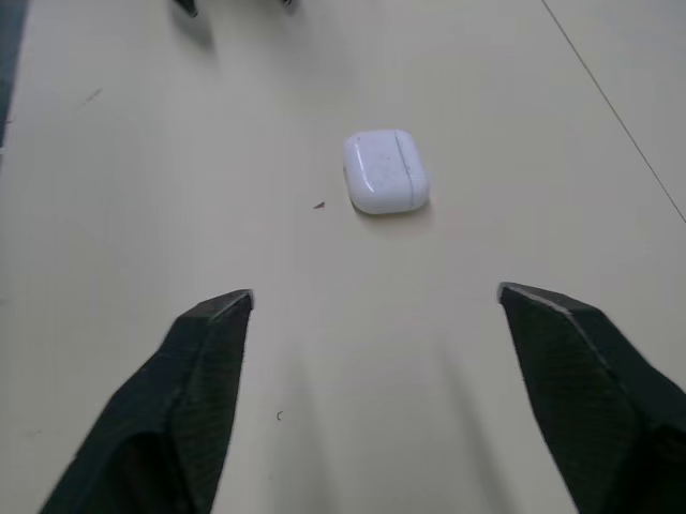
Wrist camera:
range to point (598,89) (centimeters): 30
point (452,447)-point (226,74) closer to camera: point (452,447)
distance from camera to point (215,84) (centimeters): 25
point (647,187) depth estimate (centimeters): 26
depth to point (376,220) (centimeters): 23
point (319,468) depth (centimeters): 17
